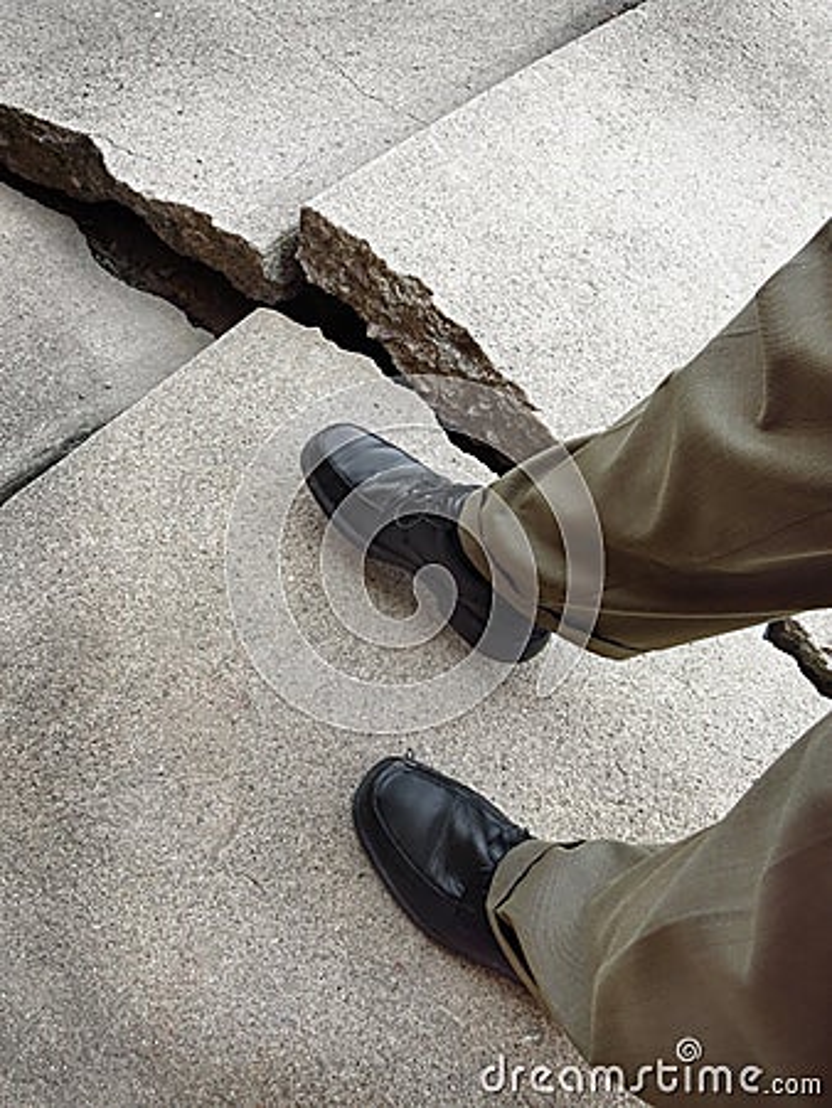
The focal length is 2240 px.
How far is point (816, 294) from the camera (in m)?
1.594
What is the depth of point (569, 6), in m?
2.613
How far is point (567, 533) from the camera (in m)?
1.800
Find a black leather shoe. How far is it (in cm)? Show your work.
Position in the image: (414, 530)
Edges: (321, 432), (532, 656)
Size in pixels = √((532 − 321)² + (656 − 432)²) = 308 px
True size ≈ 28.0 cm
Depth = focal length × true size ÷ size in pixels = 2240 × 28.0 ÷ 308 = 203.6 cm
